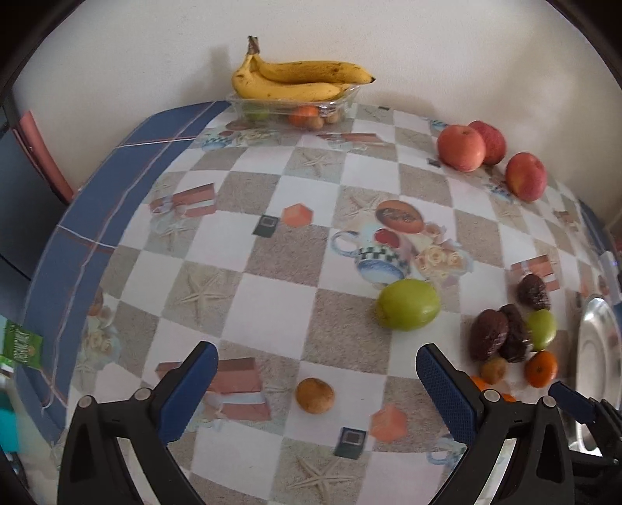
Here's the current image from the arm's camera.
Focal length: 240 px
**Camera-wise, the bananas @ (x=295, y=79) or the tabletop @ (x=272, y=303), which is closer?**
The tabletop

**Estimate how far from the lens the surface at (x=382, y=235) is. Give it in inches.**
8.8 inches

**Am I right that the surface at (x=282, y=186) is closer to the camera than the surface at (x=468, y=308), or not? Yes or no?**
No

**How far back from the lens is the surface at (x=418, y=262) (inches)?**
8.3 inches

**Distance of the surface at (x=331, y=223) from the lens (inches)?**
9.0 inches

